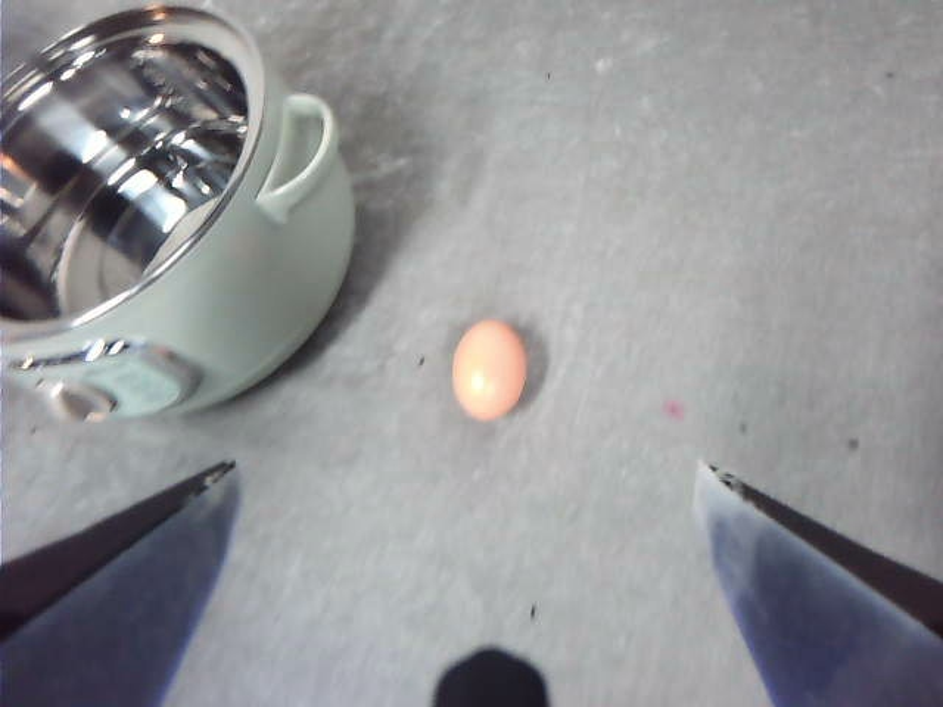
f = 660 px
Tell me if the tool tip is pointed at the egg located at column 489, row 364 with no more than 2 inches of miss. No.
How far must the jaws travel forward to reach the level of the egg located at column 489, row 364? 24.0 centimetres.
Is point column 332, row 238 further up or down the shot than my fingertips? Up.
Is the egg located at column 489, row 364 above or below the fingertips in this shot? Above.
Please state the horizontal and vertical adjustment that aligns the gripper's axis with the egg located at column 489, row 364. Right 0.3 centimetres / down 6.9 centimetres.
